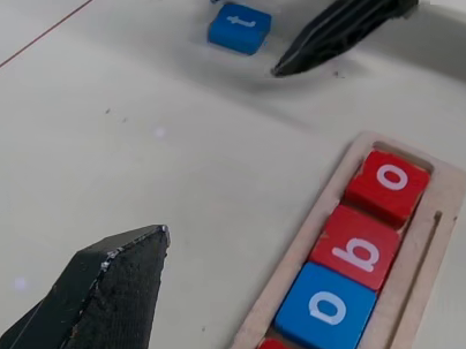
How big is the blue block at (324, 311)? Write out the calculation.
True span ≈ 3.2 cm
Edges: (287, 293), (362, 331)
Span in pixels = √((362 − 287)² + (331 − 293)²) = 84 px
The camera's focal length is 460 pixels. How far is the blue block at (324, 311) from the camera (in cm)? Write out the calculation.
Depth = focal length × true span / span in pixels = 460 × 3.2 / 84 = 17.5 cm
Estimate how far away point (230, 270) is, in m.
0.190
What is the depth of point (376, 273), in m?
0.184
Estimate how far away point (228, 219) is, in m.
0.204
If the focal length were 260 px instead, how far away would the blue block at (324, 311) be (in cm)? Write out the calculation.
Depth = focal length × true span / span in pixels = 260 × 3.2 / 84 = 9.9 cm
